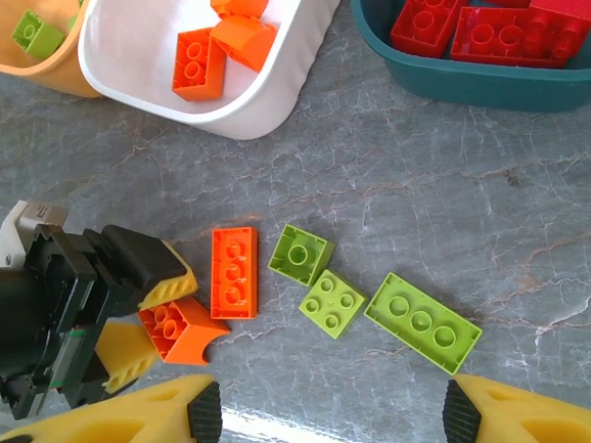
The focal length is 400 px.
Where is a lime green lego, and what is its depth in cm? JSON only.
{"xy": [402, 309], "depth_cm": 24.6}
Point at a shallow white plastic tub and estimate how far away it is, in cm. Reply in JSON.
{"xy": [127, 43], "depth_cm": 31.0}
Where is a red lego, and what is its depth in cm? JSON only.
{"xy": [424, 26], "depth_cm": 25.6}
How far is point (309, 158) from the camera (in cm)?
28.9
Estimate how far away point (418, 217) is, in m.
0.260
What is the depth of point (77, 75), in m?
0.314
